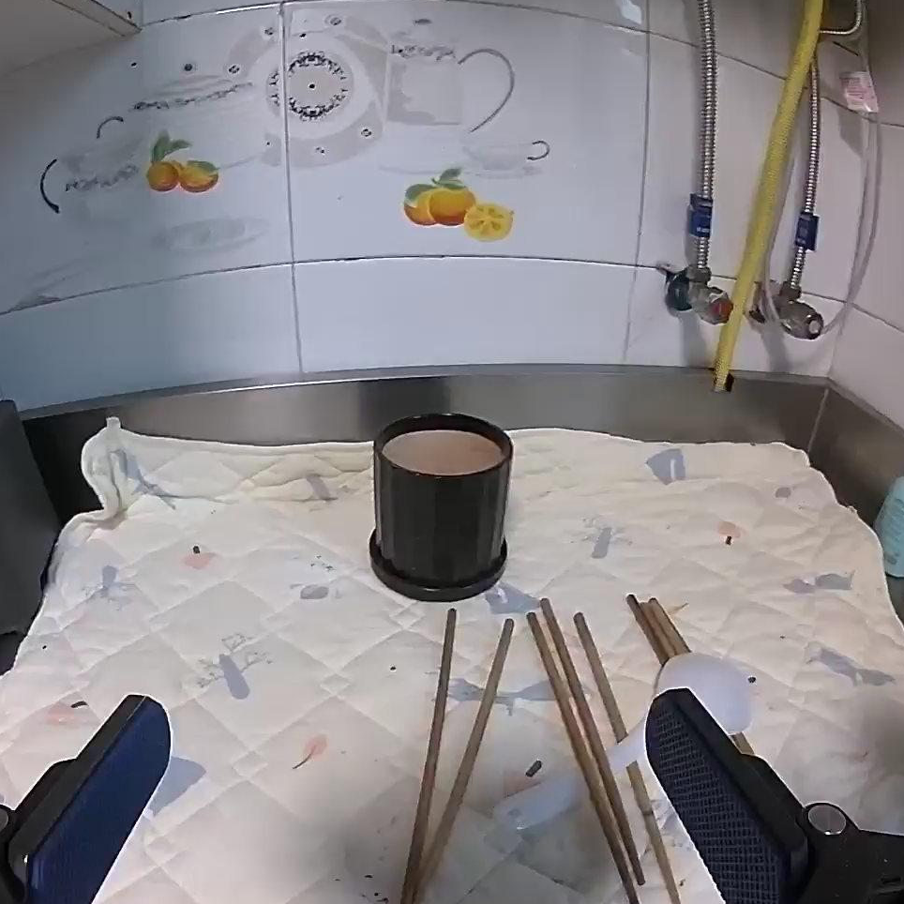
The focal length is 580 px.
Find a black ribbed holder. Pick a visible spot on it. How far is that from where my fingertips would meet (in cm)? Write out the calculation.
Where the fingertips would meet: pixel (404, 678), depth ≈ 13.1 cm
Black ribbed holder: pixel (438, 542), depth ≈ 41.8 cm
Forward = object depth - fingertip depth = 41.8 - 13.1 = 28.7 cm
Right of the fingertips ≈ 2.4 cm
Down from the fingertips ≈ -2.4 cm
Distance = √(forward² + right² + down²) = √(28.7² + 2.4² + (-2.4)²) = 28.9 cm
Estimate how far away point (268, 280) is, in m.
0.48
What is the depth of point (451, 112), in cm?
40.3
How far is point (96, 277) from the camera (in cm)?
44.5
